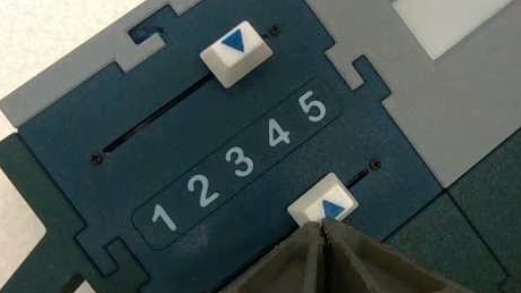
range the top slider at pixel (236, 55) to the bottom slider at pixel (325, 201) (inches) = 2.1
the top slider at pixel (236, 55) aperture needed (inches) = 0.7
